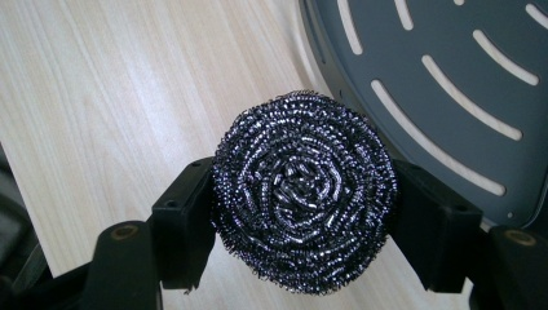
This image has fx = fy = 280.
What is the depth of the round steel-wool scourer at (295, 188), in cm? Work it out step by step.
Actual size ≈ 5.6 cm
Edge pixels: (218, 146), (385, 237)
Size in the image = √((385 - 218)² + (237 - 146)²) = 190 px
Depth = focal length · actual size / size in the image = 280 · 5.6 / 190 = 8.3 cm
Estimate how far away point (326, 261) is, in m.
0.079
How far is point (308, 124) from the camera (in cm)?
7.9
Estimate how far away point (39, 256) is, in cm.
29.2
